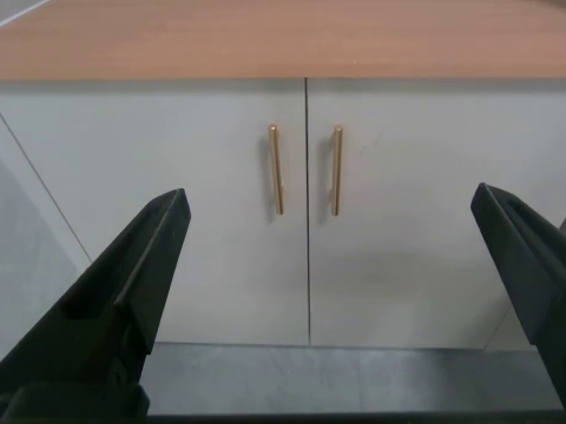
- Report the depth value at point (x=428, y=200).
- 0.554m, roughly.
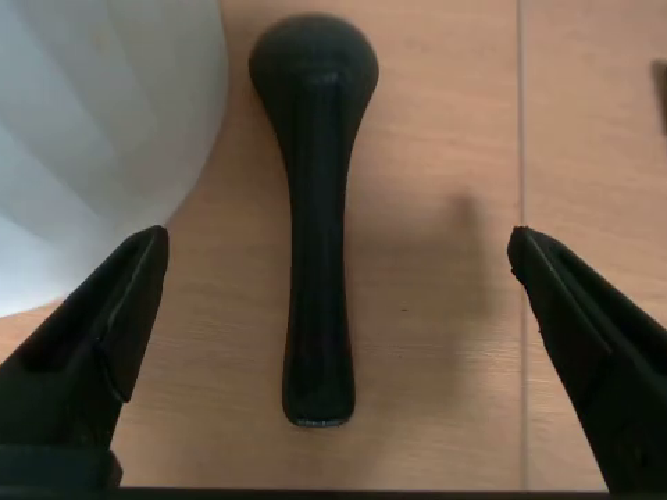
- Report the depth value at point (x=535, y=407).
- 0.157m, roughly.
